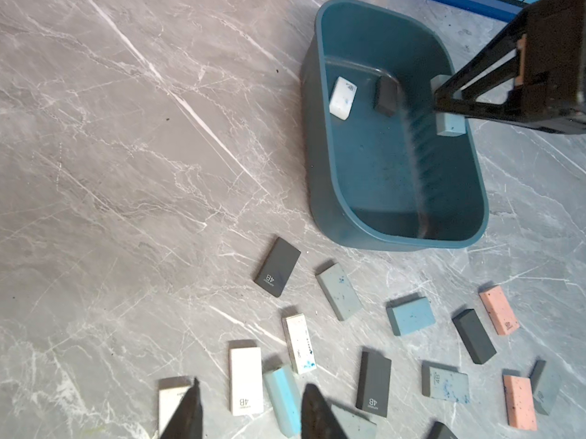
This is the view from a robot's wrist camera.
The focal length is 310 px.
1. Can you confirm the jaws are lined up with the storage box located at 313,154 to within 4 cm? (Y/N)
N
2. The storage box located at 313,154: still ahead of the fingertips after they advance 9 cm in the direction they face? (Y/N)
Y
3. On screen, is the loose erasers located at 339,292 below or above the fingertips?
above
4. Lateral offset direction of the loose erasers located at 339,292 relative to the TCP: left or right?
right
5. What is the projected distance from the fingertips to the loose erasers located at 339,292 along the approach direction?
165 mm
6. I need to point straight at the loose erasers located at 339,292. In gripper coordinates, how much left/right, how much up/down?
right by 77 mm, down by 92 mm
